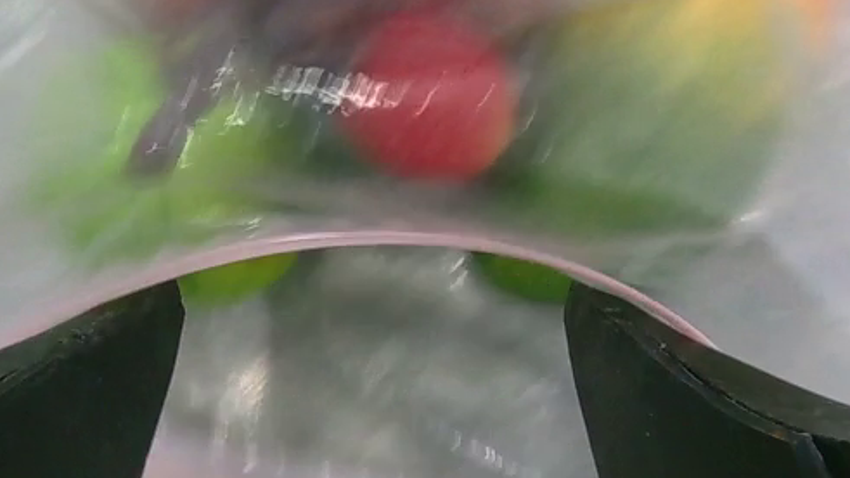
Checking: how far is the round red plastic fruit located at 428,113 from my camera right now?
~19.5 centimetres
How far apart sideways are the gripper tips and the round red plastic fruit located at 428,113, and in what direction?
right 1.4 centimetres
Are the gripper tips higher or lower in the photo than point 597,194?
lower
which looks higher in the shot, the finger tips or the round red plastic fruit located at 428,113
the round red plastic fruit located at 428,113
